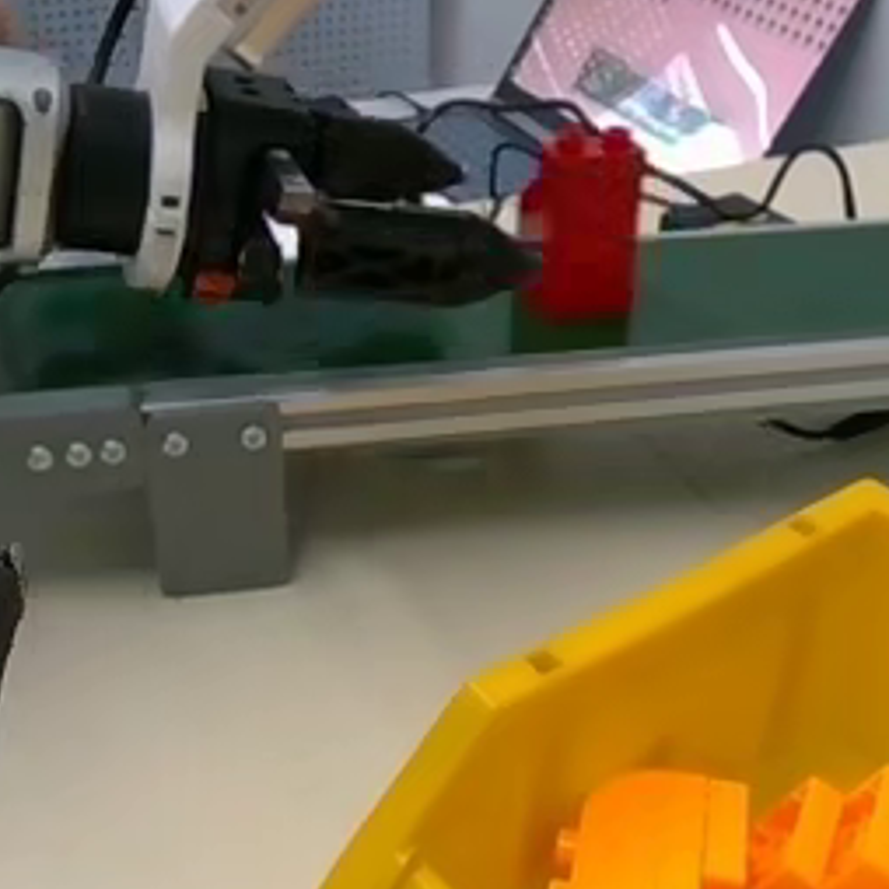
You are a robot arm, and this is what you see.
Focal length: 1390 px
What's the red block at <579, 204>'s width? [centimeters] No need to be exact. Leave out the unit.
4
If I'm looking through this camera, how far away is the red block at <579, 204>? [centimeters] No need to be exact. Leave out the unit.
46
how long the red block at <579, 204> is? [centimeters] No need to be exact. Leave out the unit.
6
